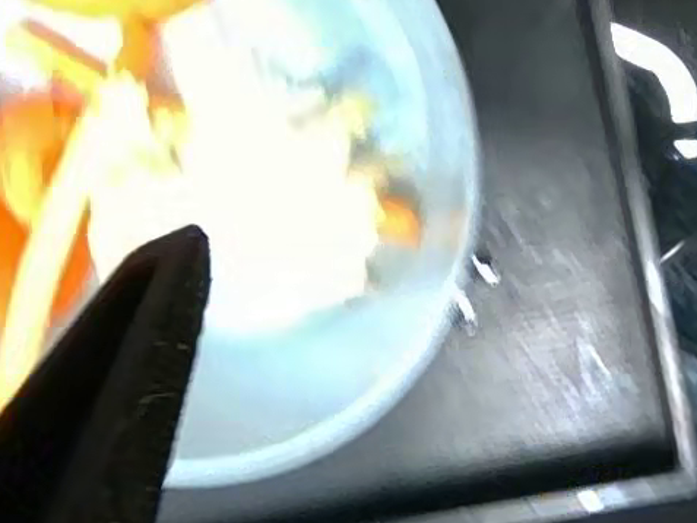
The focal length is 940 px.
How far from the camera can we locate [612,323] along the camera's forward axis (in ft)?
0.700

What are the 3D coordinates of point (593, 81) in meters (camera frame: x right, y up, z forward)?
(0.053, 0.038, 0.200)

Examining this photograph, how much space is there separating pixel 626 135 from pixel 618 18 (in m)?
0.025

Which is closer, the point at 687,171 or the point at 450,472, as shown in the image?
the point at 687,171

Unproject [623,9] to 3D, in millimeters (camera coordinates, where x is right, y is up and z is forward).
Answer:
(60, 54, 200)

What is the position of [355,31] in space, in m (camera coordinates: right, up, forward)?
(0.002, 0.047, 0.198)

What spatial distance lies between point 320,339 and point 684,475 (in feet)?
0.312

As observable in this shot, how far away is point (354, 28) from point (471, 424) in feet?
0.317

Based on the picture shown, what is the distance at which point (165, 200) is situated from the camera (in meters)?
0.211

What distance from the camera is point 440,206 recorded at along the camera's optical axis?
193mm

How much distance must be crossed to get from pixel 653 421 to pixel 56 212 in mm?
142

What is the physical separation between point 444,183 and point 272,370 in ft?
0.187

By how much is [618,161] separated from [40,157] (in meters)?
0.122

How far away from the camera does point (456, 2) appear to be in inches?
7.93

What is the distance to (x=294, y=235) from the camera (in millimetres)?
212

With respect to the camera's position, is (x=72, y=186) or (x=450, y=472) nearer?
(x=72, y=186)

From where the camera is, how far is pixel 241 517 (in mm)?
246

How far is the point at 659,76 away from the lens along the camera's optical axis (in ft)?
0.661

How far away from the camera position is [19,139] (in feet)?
0.653

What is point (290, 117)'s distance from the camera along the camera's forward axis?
0.677 feet

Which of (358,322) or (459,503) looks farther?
(459,503)
